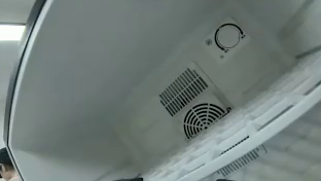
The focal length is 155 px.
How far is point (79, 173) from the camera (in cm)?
21.6
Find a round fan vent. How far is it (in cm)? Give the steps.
Position in the image: (206, 118)
Edge pixels: (183, 129), (217, 105)
Span in pixels = sqrt((217 - 183)^2 + (129 - 105)^2) = 42 px
Real span: about 7.2 cm
Distance = focal length * real span / span in pixels = 155 * 7.2 / 42 = 26.6 cm
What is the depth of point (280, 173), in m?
0.23
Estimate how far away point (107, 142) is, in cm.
29.5
